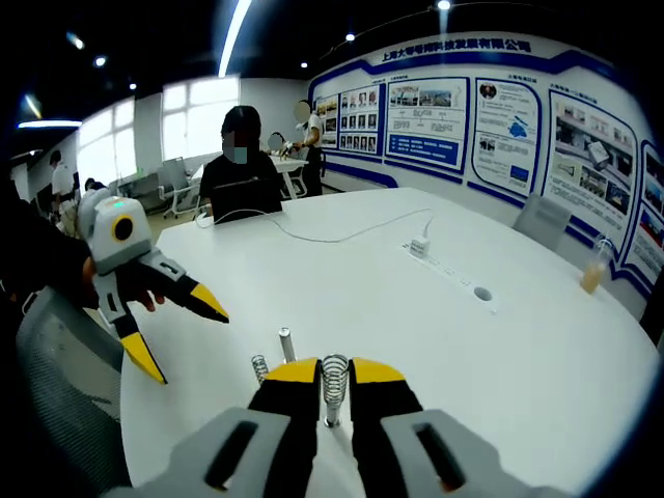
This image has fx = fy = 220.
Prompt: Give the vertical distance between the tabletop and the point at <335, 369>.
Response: roughly 109 mm

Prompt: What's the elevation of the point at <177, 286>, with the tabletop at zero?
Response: roughly 105 mm

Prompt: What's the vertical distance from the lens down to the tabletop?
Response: roughly 223 mm

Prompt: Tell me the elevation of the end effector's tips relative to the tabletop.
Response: roughly 107 mm

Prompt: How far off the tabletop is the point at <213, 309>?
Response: roughly 85 mm

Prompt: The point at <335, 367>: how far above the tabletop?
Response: roughly 110 mm

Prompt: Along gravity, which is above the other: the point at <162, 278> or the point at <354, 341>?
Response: the point at <162, 278>

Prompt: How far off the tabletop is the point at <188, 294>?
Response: roughly 99 mm

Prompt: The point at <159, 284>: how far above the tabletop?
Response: roughly 106 mm

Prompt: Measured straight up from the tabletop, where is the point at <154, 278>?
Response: roughly 112 mm

